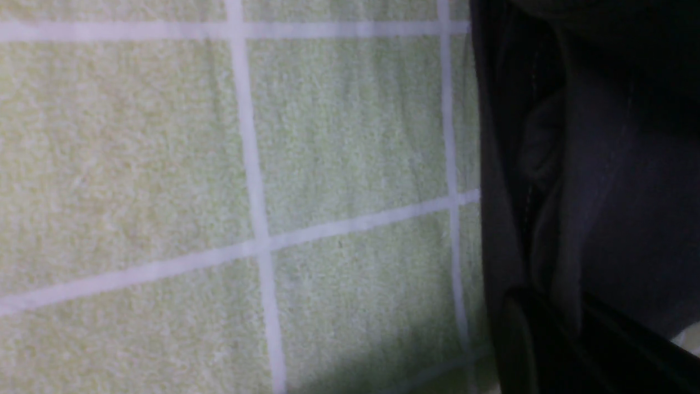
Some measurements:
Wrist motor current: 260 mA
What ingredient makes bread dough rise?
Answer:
Yeast
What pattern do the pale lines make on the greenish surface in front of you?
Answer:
A grid of squares
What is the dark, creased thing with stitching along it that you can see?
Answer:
It's a piece of dark fabric, possibly a garment.
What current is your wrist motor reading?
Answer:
My wrist motor current reads 260 mA.
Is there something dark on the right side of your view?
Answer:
Yes, there is.
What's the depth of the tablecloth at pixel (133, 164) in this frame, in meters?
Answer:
roughly 0.082 metres
